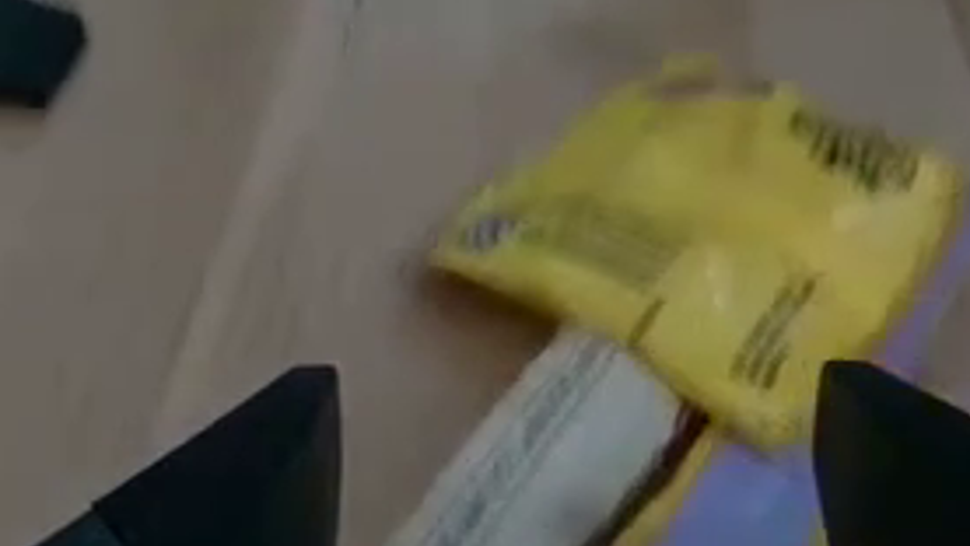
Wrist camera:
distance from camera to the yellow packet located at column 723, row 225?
7.2 in
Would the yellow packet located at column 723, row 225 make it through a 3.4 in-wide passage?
Yes
